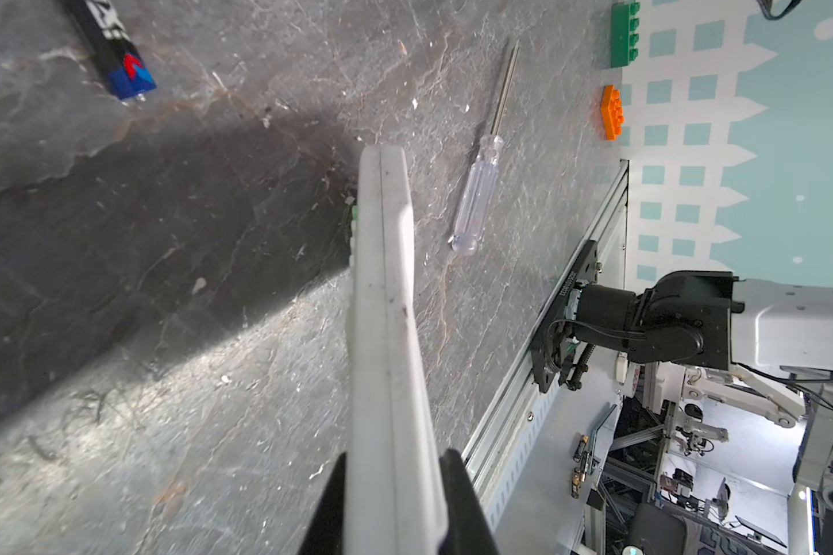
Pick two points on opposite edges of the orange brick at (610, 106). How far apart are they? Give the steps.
Real size ≈ 6.8 cm
Edge pixels: (608, 85), (615, 140)
Size in pixels = √((615 - 608)² + (140 - 85)²) = 55 px
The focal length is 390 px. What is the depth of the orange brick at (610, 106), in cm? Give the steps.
Distance from the camera = focal length · real size / size in pixels = 390 · 6.8 / 55 = 48.2 cm
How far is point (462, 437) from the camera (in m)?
0.291
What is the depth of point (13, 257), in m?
0.093
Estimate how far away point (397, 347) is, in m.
0.081
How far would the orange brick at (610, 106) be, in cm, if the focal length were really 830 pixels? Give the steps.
Distance from the camera = focal length · real size / size in pixels = 830 · 6.8 / 55 = 102.6 cm
